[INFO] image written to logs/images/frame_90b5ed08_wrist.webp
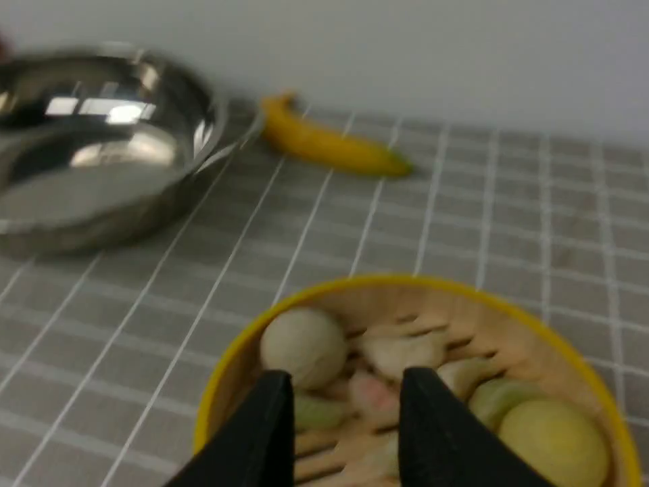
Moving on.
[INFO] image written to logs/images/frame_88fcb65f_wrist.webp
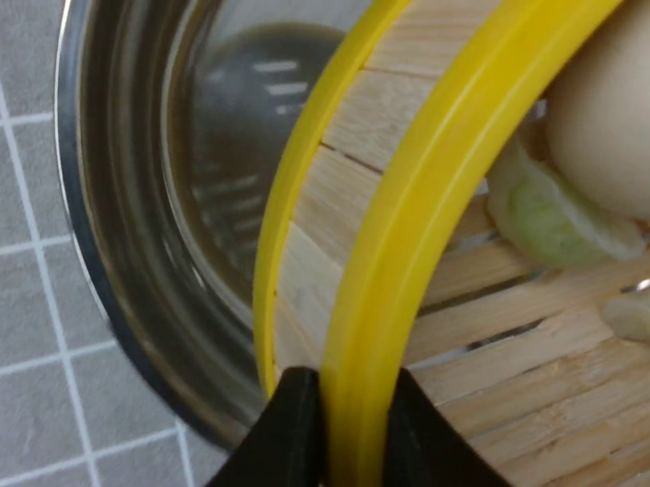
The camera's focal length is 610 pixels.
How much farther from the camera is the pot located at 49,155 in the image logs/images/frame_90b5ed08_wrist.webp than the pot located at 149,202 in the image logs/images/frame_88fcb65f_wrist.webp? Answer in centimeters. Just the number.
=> 32.3
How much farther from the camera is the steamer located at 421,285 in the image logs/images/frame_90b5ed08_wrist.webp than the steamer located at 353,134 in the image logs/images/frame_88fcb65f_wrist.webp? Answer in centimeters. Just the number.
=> 26.6
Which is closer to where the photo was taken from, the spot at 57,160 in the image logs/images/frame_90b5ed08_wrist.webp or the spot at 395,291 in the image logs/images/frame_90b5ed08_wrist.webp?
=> spot at 395,291 in the image logs/images/frame_90b5ed08_wrist.webp
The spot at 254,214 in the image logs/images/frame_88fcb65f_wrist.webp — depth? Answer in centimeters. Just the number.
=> 24.3
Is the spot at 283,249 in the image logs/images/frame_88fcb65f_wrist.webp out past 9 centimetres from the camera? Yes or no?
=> yes
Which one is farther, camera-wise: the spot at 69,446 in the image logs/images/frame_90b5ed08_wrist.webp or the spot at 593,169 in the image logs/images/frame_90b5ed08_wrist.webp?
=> spot at 593,169 in the image logs/images/frame_90b5ed08_wrist.webp
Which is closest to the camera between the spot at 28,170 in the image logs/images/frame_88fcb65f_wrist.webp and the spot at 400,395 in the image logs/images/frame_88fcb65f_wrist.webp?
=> spot at 400,395 in the image logs/images/frame_88fcb65f_wrist.webp
